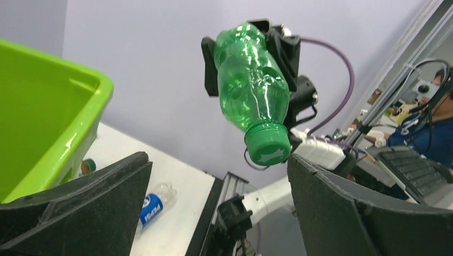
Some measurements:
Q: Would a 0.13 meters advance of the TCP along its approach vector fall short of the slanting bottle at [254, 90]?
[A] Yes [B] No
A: B
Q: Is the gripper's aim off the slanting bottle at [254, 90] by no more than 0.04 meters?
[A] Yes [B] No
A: A
